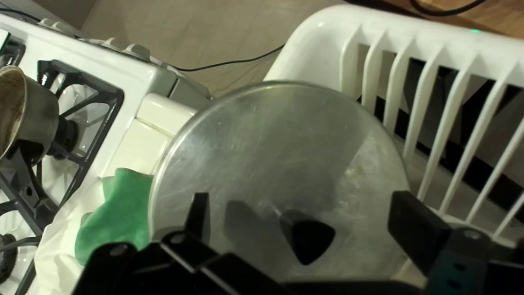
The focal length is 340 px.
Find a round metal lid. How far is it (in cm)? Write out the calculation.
Pixel: (286, 151)
Edges: (156, 173), (408, 188)
Size in the image = sqrt((408 - 156)**2 + (188 - 173)**2) = 252 px
True size ~ 14.6 cm
Depth = focal length * true size / size in the image = 340 * 14.6 / 252 = 19.7 cm
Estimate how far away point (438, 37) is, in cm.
16.6
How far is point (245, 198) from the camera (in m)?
0.18
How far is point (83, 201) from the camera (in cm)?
45.1
